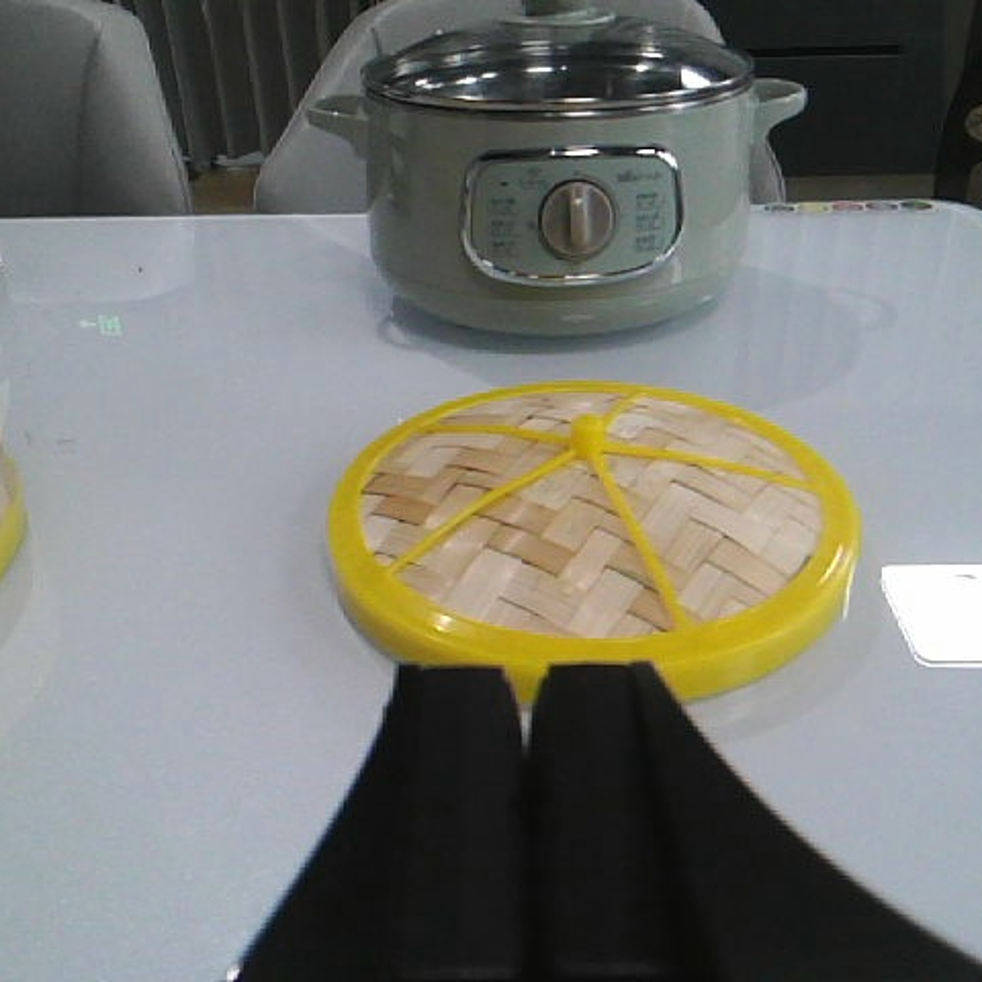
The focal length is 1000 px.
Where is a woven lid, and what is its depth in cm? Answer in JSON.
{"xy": [524, 530], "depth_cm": 38.8}
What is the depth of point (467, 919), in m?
0.073
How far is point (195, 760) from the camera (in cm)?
33.3
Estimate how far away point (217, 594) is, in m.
0.410
